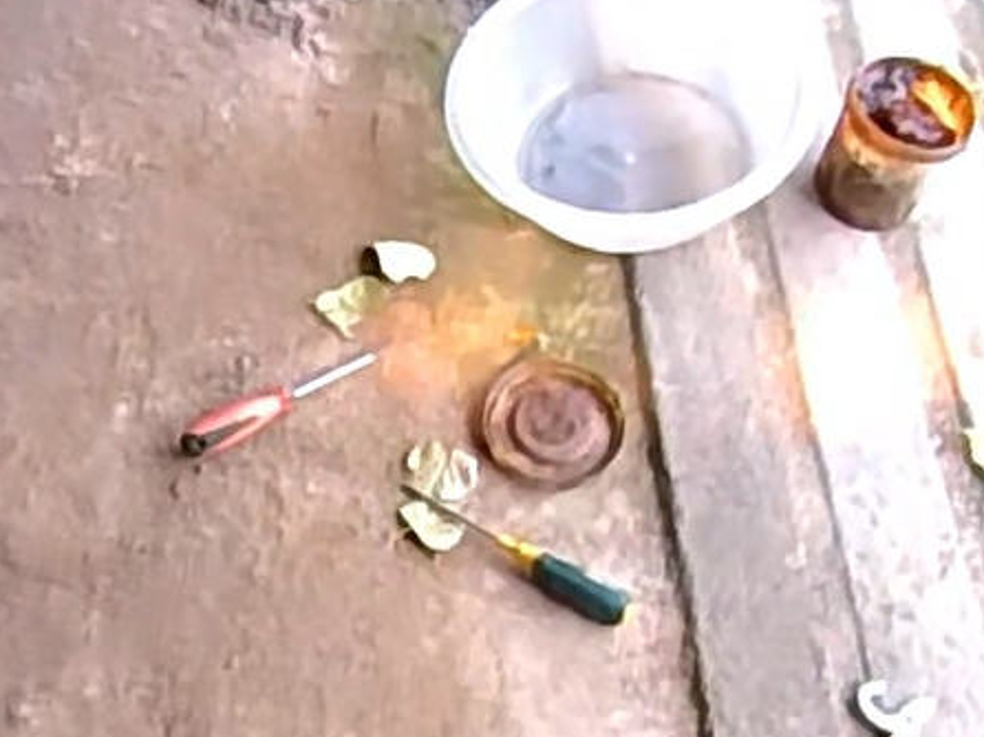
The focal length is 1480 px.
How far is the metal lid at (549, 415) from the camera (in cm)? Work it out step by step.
Opposite edges: (473, 423), (625, 423)
Actual span across the view ≈ 13.8 cm
Apparent span = 625 - 473 = 152 px
Distance = focal length · actual span / apparent span = 1480 · 13.8 / 152 = 134.4 cm
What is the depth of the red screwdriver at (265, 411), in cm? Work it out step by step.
Opposite edges: (178, 446), (373, 364)
Actual span across the view ≈ 18.9 cm
Apparent span = √((373 - 178)² + (446 - 364)²) = 212 px
Distance = focal length · actual span / apparent span = 1480 · 18.9 / 212 = 131.9 cm
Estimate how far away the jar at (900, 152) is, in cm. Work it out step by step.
Opposite edges: (930, 62), (861, 231)
Actual span across the view ≈ 17.6 cm
Apparent span = √((930 - 861)² + (231 - 62)²) = 183 px
Distance = focal length · actual span / apparent span = 1480 · 17.6 / 183 = 142.3 cm
